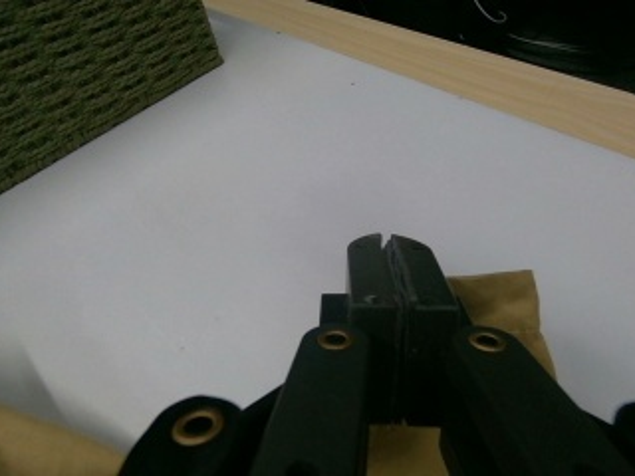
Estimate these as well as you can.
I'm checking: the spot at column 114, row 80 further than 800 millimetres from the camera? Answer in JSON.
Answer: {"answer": false}
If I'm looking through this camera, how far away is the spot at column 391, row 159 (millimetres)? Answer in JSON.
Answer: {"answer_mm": 273}
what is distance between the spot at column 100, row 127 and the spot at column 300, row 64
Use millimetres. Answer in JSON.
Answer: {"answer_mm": 167}
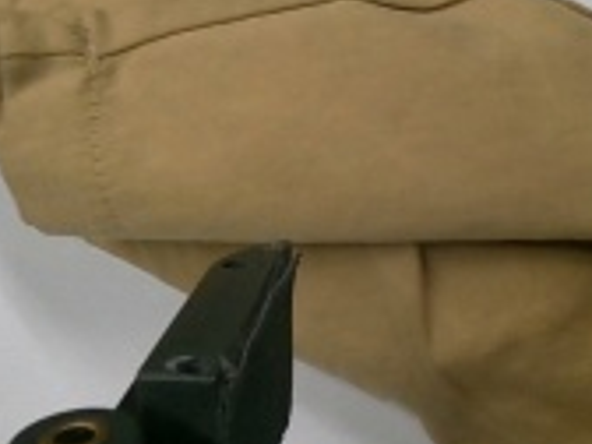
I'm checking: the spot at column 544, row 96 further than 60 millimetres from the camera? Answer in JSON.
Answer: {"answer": true}
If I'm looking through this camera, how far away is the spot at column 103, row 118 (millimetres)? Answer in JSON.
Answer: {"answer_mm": 154}
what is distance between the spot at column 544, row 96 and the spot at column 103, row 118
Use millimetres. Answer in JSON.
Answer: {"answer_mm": 84}
